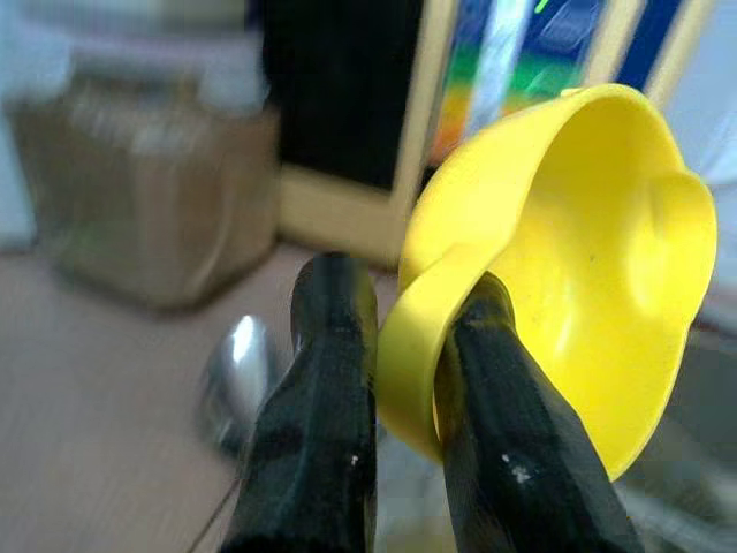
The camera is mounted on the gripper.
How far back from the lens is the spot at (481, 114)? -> ~252 millimetres.
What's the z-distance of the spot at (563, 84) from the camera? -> ~235 millimetres.
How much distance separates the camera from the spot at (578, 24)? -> ~222 millimetres.
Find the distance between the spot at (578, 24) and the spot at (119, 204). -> ~238 millimetres.
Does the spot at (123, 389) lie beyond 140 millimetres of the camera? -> Yes.
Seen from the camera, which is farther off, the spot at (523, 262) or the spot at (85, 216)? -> The spot at (85, 216).
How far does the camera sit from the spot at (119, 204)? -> ~222 millimetres.
